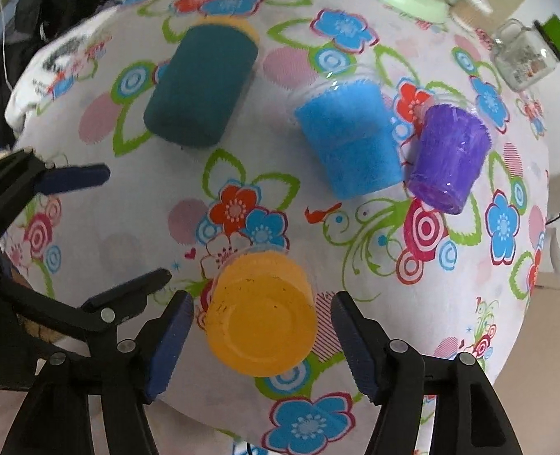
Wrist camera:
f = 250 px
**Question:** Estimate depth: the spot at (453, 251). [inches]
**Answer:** 8.0

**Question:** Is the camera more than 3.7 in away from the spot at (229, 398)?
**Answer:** Yes.

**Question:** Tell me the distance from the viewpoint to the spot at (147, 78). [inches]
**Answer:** 7.9

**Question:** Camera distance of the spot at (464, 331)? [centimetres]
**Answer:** 19.7

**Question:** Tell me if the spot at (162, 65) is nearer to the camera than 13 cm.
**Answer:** No.

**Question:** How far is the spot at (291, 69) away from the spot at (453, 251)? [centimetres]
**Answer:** 23.3

